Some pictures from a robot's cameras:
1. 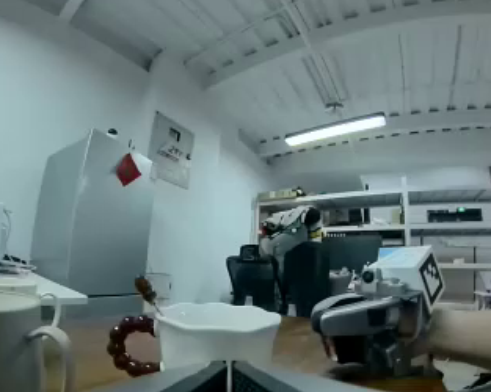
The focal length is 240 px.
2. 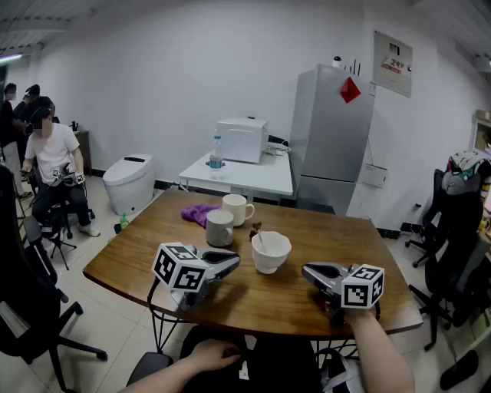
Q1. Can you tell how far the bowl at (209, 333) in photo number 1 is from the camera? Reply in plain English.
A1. Relative to the camera, the bowl at (209, 333) in photo number 1 sits at a depth of 0.175 m.

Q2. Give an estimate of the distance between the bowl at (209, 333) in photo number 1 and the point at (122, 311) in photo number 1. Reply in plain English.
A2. The estimated distance from the point at (122, 311) in photo number 1 to the bowl at (209, 333) in photo number 1 is 1.392 m.

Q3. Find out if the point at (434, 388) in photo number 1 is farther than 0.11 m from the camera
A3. yes

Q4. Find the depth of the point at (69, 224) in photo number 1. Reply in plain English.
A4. The z-distance from the camera to the point at (69, 224) in photo number 1 is 1.084 m.

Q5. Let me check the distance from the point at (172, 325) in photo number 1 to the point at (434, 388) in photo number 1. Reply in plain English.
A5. A straight line from the point at (172, 325) in photo number 1 to the point at (434, 388) in photo number 1 would be 0.336 m long.

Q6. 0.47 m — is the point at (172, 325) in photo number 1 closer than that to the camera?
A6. yes

